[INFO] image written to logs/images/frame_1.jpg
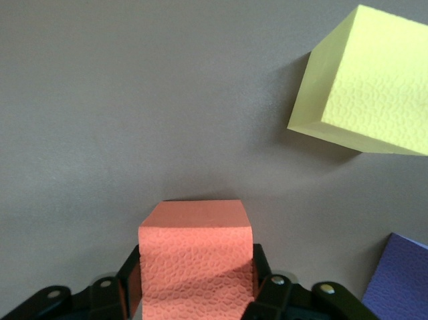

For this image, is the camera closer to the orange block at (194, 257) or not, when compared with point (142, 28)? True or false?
true
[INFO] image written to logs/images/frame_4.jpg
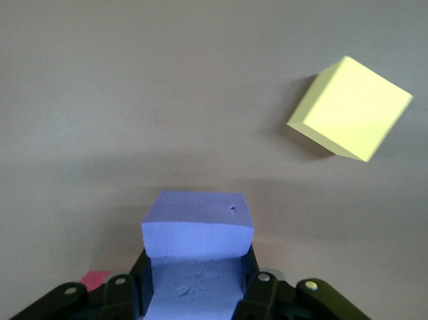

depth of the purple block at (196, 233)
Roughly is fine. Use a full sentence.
From where the picture was taken, the purple block at (196, 233) is about 5 inches away.
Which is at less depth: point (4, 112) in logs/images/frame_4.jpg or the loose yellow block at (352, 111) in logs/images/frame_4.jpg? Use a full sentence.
Between point (4, 112) in logs/images/frame_4.jpg and the loose yellow block at (352, 111) in logs/images/frame_4.jpg, the lens is nearest to the loose yellow block at (352, 111) in logs/images/frame_4.jpg.
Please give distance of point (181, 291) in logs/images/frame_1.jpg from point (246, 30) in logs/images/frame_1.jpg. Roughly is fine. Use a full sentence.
Point (181, 291) in logs/images/frame_1.jpg and point (246, 30) in logs/images/frame_1.jpg are 7 inches apart.
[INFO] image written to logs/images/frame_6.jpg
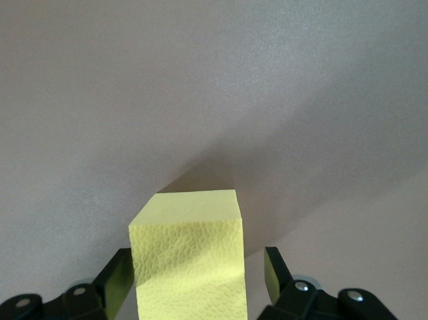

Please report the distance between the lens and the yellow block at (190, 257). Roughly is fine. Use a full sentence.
The yellow block at (190, 257) is at a depth of 5 inches.
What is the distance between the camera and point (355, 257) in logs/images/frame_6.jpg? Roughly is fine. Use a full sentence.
The depth of point (355, 257) in logs/images/frame_6.jpg is 8 inches.
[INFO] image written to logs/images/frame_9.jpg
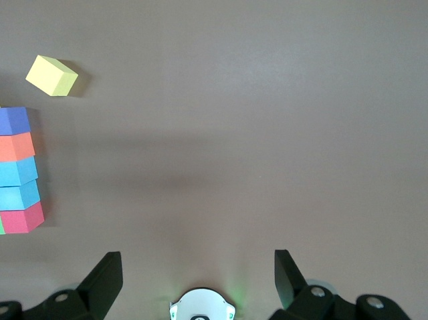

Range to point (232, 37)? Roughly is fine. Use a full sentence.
In camera coordinates, point (232, 37) has a depth of 23 inches.
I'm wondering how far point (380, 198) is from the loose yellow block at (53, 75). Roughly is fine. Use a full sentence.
The vector from the loose yellow block at (53, 75) to point (380, 198) has a length of 33 inches.
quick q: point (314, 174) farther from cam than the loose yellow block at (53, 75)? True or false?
true
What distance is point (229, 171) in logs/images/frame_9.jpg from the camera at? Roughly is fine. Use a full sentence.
The camera sees point (229, 171) in logs/images/frame_9.jpg at a depth of 26 inches.
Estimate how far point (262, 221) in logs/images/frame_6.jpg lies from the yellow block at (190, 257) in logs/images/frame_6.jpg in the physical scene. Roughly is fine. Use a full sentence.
The real-world distance between the yellow block at (190, 257) in logs/images/frame_6.jpg and point (262, 221) in logs/images/frame_6.jpg is approximately 3 inches.
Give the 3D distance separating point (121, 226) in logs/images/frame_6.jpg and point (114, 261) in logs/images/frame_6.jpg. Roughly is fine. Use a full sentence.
The straight-line distance between point (121, 226) in logs/images/frame_6.jpg and point (114, 261) in logs/images/frame_6.jpg is 3 inches.
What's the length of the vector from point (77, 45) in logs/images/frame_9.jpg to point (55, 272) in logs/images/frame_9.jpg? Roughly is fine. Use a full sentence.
Measured in 3D, the distance from point (77, 45) in logs/images/frame_9.jpg to point (55, 272) in logs/images/frame_9.jpg is 24 inches.
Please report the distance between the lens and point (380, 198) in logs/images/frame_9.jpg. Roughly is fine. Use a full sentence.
The depth of point (380, 198) in logs/images/frame_9.jpg is 26 inches.
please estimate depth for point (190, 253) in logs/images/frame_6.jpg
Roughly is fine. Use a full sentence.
The depth of point (190, 253) in logs/images/frame_6.jpg is 5 inches.
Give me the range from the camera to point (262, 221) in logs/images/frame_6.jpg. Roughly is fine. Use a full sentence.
The distance from the camera to point (262, 221) in logs/images/frame_6.jpg is 8 inches.
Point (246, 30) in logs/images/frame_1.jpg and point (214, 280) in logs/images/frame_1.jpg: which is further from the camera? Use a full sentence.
For point (246, 30) in logs/images/frame_1.jpg versus point (214, 280) in logs/images/frame_1.jpg, the deeper object is point (246, 30) in logs/images/frame_1.jpg.
